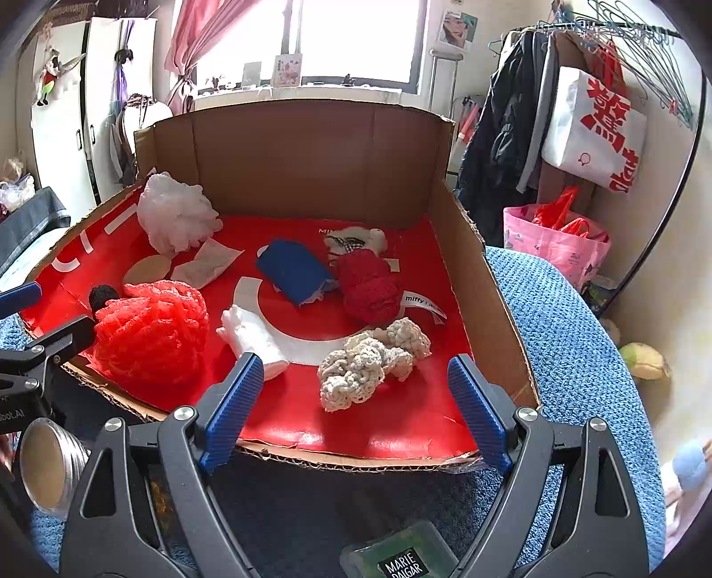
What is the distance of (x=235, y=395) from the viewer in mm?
82

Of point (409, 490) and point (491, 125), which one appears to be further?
point (491, 125)

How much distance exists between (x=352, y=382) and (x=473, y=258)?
103 millimetres

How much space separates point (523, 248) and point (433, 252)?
542mm

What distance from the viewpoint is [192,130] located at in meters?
0.25

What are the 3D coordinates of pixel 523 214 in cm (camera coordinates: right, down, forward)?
(51.8, -21.1, 70.8)

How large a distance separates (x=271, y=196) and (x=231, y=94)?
1.69 m

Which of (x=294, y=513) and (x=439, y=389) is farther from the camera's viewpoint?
(x=439, y=389)

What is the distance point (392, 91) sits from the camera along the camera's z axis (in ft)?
4.29

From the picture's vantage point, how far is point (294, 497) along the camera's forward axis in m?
0.10

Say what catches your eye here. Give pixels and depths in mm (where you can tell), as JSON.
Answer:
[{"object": "cardboard tray", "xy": [475, 285], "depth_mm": 152}, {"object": "green box", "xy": [399, 555]}, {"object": "metal cup", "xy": [50, 467]}]

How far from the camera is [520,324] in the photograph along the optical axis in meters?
0.21

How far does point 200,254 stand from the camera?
9.06 inches

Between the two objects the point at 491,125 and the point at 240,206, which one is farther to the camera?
the point at 491,125

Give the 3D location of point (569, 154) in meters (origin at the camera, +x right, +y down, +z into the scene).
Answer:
(0.589, -0.354, 0.514)

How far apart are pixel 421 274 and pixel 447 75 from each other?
1553mm

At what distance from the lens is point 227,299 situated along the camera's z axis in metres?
0.20

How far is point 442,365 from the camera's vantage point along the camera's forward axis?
6.41 inches
